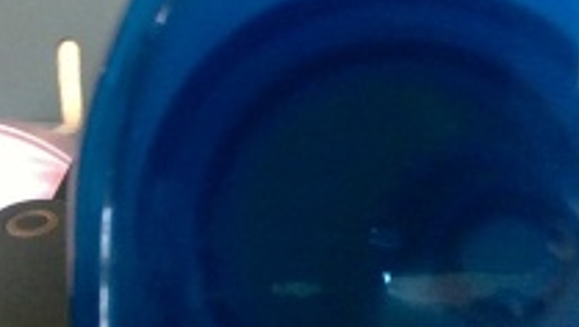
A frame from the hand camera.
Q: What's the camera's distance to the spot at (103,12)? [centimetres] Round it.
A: 19 centimetres
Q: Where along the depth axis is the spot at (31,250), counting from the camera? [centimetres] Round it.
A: 7 centimetres
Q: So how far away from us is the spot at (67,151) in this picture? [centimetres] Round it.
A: 13 centimetres
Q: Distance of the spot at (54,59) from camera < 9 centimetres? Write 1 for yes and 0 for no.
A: 0
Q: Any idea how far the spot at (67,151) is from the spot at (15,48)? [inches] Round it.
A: 3 inches
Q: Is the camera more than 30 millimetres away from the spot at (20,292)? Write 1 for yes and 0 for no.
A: 1
